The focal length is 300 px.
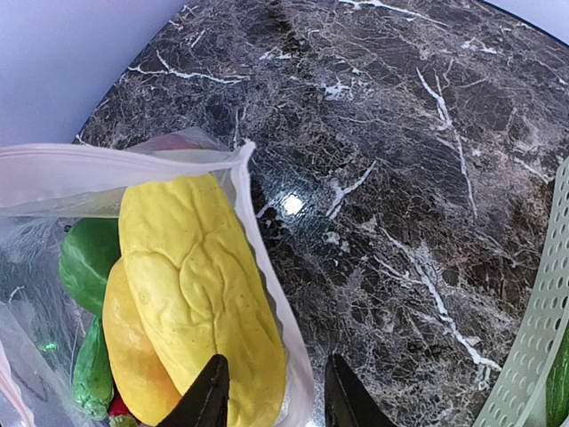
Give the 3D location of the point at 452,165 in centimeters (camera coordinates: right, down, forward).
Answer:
(16.1, -4.4, 24.5)

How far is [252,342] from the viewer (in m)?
0.10

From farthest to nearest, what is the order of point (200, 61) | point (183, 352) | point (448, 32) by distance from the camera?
1. point (200, 61)
2. point (448, 32)
3. point (183, 352)

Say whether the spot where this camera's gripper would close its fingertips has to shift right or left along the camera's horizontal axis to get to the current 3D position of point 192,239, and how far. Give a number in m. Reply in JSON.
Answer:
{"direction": "left", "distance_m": 0.027}

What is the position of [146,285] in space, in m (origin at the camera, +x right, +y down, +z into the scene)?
(-0.042, 0.023, 0.091)

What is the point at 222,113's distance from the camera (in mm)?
354

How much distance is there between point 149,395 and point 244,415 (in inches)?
2.37

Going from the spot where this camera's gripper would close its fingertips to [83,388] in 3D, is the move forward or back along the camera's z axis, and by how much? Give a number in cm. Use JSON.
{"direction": "forward", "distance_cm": 4.3}

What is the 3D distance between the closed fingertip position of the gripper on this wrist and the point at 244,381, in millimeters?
15

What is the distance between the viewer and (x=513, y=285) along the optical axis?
20.0cm

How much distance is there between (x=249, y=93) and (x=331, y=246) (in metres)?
0.21

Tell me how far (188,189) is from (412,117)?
0.25m

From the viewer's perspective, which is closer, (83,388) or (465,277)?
(83,388)

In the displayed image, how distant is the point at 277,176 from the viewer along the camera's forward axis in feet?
1.00

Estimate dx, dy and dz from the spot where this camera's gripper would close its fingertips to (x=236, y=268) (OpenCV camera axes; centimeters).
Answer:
(-1.4, -3.4, 0.8)

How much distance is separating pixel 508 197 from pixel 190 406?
0.28 metres

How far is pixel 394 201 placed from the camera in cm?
25.7

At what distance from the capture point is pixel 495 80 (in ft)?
0.80

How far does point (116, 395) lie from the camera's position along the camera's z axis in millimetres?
150

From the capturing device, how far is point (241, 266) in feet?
0.34

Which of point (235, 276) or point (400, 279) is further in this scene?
point (400, 279)

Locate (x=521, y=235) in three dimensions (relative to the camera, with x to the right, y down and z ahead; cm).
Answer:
(21.5, 1.9, 20.6)

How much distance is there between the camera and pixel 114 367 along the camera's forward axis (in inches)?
5.23

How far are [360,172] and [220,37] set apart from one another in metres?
0.30

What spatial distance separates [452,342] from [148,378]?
226mm

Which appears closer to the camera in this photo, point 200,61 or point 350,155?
point 350,155

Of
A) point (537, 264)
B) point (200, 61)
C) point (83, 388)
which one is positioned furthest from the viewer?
point (200, 61)
